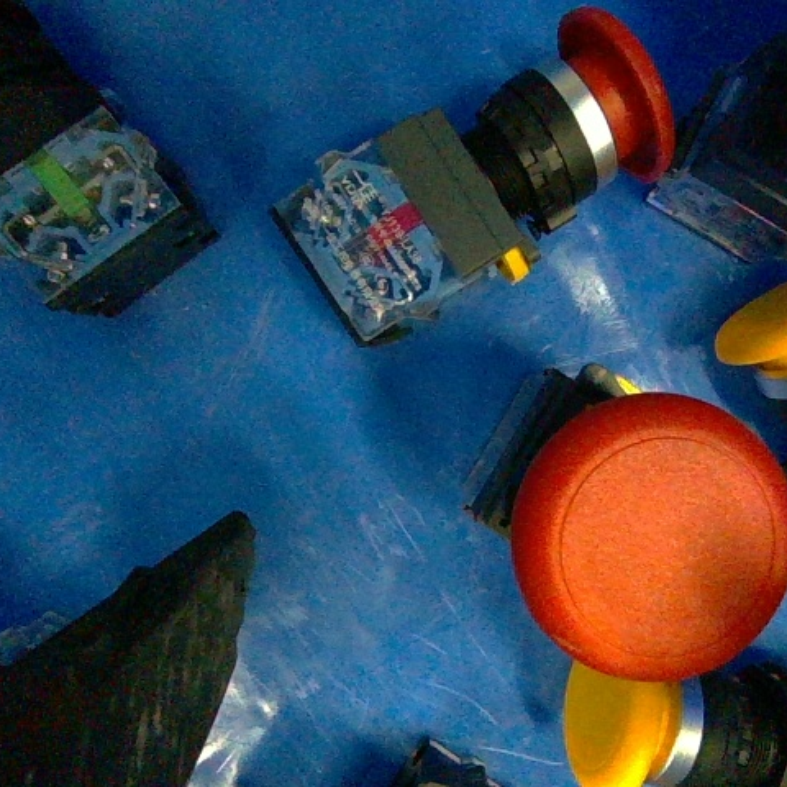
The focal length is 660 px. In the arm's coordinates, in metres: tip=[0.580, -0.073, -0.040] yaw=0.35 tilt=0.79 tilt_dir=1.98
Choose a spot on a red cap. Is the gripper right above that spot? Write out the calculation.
Red cap: pixel (653, 536)
Spot straight below the gripper: (517, 540)
Error right in the picture ≈ 0.016 m
Error up in the picture ≈ 0.000 m
Picture right, in the arm's axes = (cos(yaw), sin(yaw)) = (cos(0.35), sin(0.35)) = (0.939, 0.343)
Picture up, in the arm's axes = (-sin(yaw), cos(yaw)) = (-0.343, 0.939)
Move = error right * picture right + error up * picture up = 0.016 * (0.939, 0.343) + 0.000 * (-0.343, 0.939) = (0.015, 0.005) m
Target = tip + move = (0.580, -0.073) + (0.015, 0.005) = (0.595, -0.068) m
Distance to move = sqrt(0.015^2 + 0.005^2) = 0.016 m
Lined up (within 0.02 m)? 0.016 < 0.02, so yes
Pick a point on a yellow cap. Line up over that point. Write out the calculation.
Yellow cap: pixel (620, 722)
Spot straight below the gripper: (517, 540)
Error right in the picture ≈ 0.023 m
Error up in the picture ≈ -0.034 m
Picture right, in the arm's axes = (cos(yaw), sin(yaw)) = (cos(0.35), sin(0.35)) = (0.939, 0.343)
Picture up, in the arm's axes = (-sin(yaw), cos(yaw)) = (-0.343, 0.939)
Move = error right * picture right + error up * picture up = 0.023 * (0.939, 0.343) + (-0.034) * (-0.343, 0.939) = (0.033, -0.024) m
Target = tip + move = (0.580, -0.073) + (0.033, -0.024) = (0.613, -0.097) m
Distance to move = sqrt(0.033^2 + (-0.024)^2) = 0.041 m
Lined up before moving (within 0.02 m)? 0.041 >= 0.02, so no
